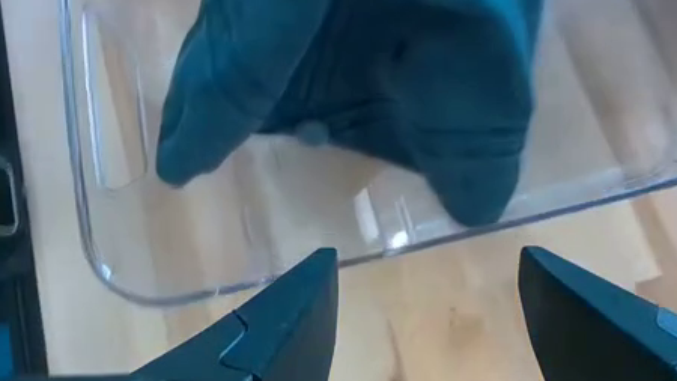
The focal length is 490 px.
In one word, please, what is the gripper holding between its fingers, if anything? Nothing
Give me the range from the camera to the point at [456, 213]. 241 millimeters.
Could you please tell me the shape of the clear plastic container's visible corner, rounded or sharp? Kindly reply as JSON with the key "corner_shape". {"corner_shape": "rounded"}
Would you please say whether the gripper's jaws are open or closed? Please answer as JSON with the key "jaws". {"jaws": "open"}
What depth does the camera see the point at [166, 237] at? 292 millimeters.
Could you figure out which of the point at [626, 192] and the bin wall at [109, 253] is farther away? The bin wall at [109, 253].
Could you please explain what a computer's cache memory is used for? Cache memory keeps frequently used data close to the processor so it can be accessed quickly.
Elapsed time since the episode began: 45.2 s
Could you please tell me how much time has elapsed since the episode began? 45.2 seconds
